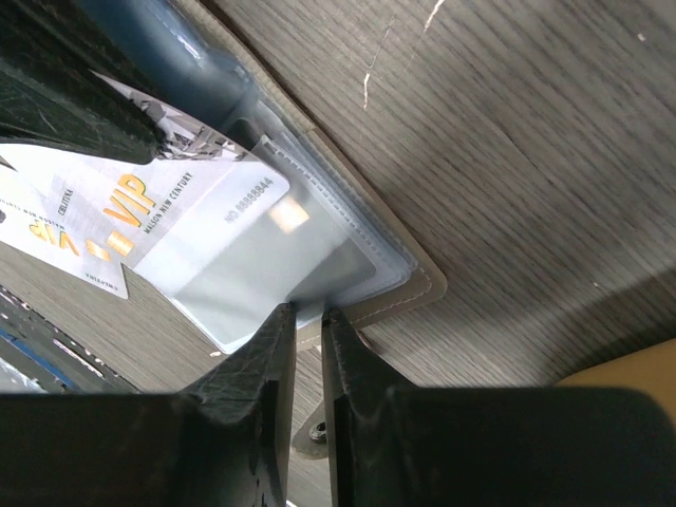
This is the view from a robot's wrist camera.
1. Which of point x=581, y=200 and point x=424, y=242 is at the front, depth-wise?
Point x=581, y=200 is nearer the lens.
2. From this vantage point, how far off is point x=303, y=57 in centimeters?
Its depth is about 10.4 cm.
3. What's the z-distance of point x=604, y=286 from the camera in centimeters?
Looks like 11.2 cm.
